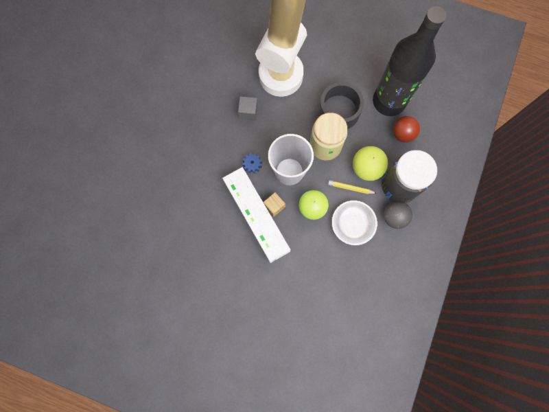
[request] Which is the more faraway one, the block at (274,204) or the spot at pixel (294,18)?
[reply] The block at (274,204)
[request] How far away does the pencil at (350,187) sit from the point where this was shot? Round it. Write numbers in words.
[reply] Ninety-three centimetres
[request] More than 40 centimetres between the camera and the spot at pixel (171,156)? (Y/N)
[reply] Y
[request] Depth estimate for the spot at pixel (240,168), please. Round it. Write numbers in words.
[reply] Ninety-two centimetres
